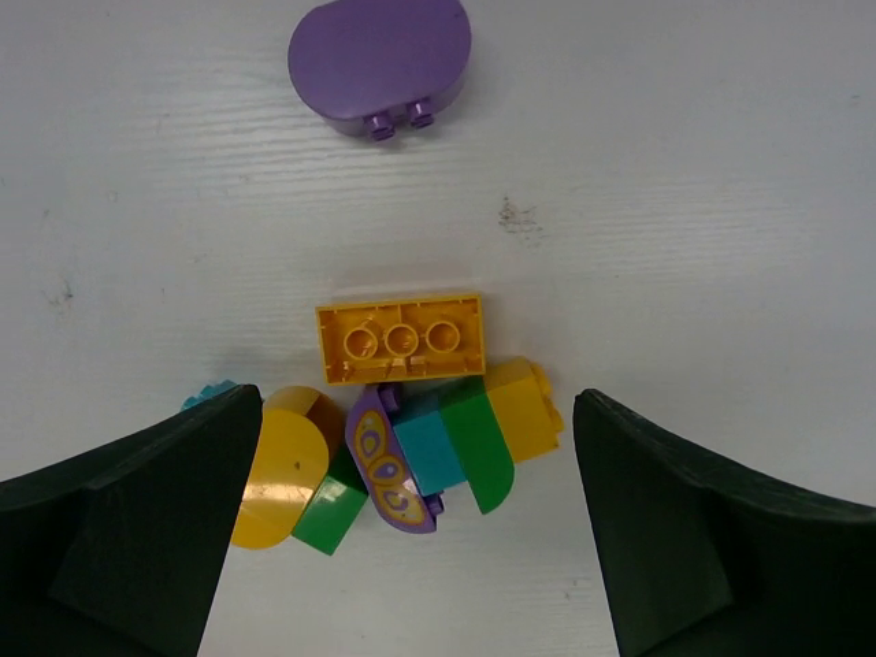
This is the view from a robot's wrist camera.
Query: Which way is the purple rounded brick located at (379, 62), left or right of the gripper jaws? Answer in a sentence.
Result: In the photo, the purple rounded brick located at (379, 62) is found to the left of the gripper.
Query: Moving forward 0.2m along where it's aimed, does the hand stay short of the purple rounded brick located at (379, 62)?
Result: no
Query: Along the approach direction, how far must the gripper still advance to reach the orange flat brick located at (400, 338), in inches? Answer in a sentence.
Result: The approach-axis offset between the TCP and the orange flat brick located at (400, 338) is 2.0in.
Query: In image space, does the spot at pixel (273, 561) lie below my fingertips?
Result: Yes.
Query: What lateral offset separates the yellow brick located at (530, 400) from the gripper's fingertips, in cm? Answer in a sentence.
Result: To be in line with the yellow brick located at (530, 400), the fingertips should slide 4.2cm to the right.
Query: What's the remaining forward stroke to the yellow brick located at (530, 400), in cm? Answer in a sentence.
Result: Moving straight along its axis, the tool tip reaches the level of the yellow brick located at (530, 400) after 2.9cm.
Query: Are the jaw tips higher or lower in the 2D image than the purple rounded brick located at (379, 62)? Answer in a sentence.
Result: In the 2D image, the jaw tips appear lower than the purple rounded brick located at (379, 62).
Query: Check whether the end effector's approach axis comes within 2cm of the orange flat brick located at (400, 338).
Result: no
